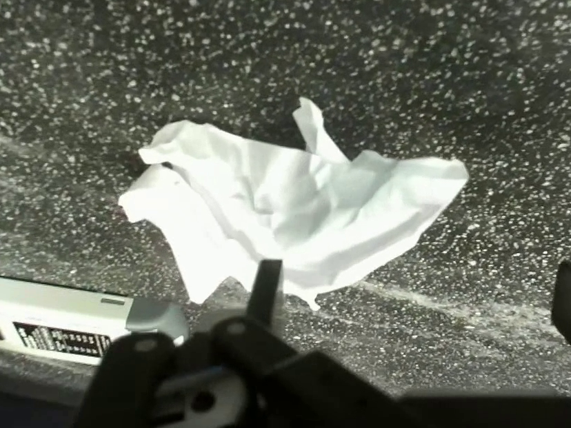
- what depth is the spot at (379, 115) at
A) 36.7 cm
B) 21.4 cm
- B)
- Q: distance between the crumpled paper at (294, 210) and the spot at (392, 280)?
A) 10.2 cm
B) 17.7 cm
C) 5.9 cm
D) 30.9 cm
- A)
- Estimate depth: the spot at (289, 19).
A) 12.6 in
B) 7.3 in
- B)
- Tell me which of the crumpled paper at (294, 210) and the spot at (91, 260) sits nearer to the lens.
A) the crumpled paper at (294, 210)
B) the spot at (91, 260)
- A)
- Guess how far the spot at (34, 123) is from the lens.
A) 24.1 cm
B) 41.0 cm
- A)
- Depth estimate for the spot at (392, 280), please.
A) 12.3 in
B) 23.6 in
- A)
